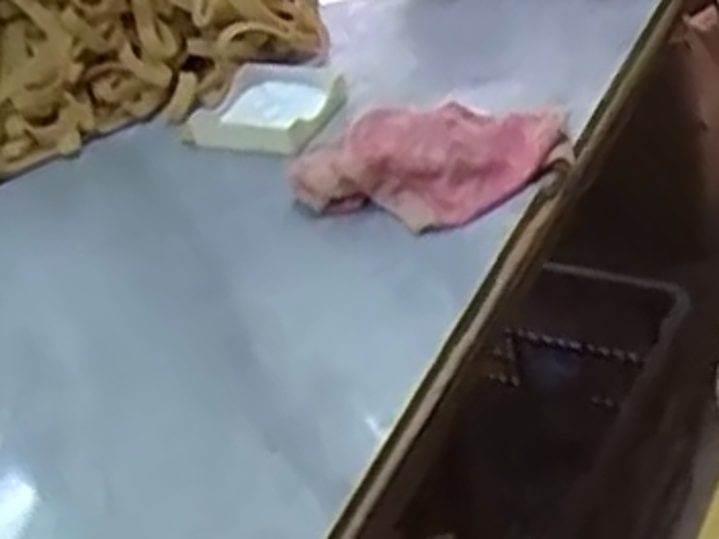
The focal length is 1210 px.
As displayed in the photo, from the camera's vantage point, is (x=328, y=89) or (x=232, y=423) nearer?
(x=232, y=423)

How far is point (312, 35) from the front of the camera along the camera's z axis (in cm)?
81.6

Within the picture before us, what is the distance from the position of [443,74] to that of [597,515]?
1.821ft

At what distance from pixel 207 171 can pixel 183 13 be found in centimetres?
12.5

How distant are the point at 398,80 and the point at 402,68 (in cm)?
1.5

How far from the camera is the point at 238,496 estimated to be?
1.666 ft

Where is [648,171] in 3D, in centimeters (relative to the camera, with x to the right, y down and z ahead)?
(33.4, -11.5, 138.2)

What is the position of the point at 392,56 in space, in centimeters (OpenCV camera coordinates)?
(2.2, -14.0, 80.4)

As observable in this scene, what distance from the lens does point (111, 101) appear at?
0.79 metres

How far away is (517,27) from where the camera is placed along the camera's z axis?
81.3 centimetres

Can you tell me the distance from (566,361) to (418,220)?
672 millimetres

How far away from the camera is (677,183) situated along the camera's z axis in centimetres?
143.0

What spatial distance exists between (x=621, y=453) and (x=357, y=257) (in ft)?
2.03

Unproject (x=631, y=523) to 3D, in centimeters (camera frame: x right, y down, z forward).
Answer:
(27.2, 25.5, 118.8)

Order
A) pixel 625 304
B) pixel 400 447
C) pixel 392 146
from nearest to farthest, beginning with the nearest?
pixel 400 447
pixel 392 146
pixel 625 304

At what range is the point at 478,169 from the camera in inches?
25.20

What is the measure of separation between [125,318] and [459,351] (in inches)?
6.62

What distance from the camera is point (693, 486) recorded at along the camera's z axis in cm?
129.6

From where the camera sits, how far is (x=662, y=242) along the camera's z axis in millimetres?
1399

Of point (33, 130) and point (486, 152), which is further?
point (33, 130)

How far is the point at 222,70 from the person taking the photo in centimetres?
79.3

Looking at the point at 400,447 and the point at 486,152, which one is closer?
the point at 400,447

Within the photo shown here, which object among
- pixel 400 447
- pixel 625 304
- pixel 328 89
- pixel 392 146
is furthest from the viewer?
pixel 625 304
